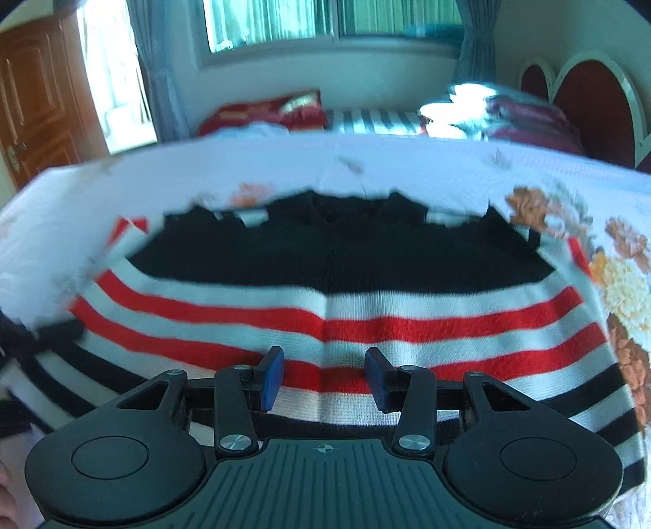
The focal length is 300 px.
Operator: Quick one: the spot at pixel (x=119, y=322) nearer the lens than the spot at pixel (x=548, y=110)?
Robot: Yes.
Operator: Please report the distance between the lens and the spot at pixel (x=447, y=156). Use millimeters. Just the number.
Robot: 391
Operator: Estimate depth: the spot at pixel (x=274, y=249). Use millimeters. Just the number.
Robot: 234
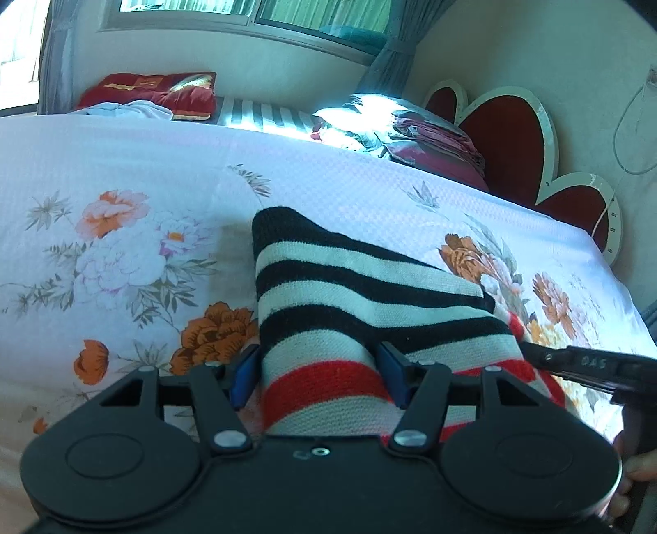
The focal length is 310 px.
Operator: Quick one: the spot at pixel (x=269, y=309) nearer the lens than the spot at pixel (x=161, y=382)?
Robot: No.
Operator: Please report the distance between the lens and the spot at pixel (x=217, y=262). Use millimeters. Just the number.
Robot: 199
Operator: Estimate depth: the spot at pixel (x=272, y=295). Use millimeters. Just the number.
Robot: 146
